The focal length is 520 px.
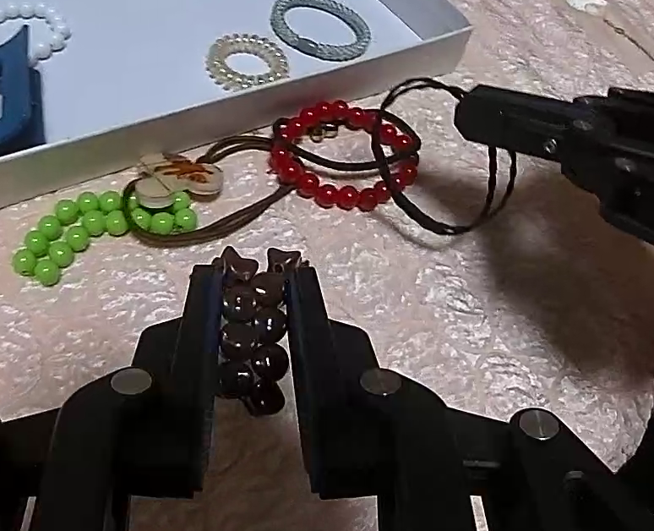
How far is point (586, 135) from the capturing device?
153 mm

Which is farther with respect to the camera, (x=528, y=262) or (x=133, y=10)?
(x=133, y=10)

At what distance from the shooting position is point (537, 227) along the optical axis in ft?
0.808

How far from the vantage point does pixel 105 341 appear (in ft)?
0.561

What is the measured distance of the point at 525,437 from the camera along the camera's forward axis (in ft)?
0.244

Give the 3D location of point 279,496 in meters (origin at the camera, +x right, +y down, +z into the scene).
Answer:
(-0.013, 0.077, 0.160)

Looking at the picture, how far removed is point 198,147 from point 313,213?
5.9 cm

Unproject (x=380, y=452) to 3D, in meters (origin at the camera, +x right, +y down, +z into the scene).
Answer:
(0.009, 0.030, 0.078)

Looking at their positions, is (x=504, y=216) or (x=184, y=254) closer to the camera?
(x=184, y=254)

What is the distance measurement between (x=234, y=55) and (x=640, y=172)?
0.680ft

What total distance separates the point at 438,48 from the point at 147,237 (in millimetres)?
186

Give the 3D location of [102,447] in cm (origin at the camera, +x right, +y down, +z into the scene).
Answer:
(-3.0, 2.7, 6.6)

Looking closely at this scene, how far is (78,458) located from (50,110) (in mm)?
201

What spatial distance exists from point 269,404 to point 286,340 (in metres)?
0.016

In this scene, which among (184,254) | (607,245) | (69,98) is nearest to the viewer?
(184,254)

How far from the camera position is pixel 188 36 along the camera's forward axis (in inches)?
10.16

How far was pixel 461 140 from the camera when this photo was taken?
0.266 meters

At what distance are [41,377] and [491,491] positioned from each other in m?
0.146

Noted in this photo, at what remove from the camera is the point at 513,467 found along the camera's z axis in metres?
0.072

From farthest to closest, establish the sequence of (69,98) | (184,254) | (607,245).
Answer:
(607,245) → (69,98) → (184,254)

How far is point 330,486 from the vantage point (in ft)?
0.256

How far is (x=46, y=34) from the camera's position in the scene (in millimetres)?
233

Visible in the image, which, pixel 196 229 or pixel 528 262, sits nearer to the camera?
pixel 196 229
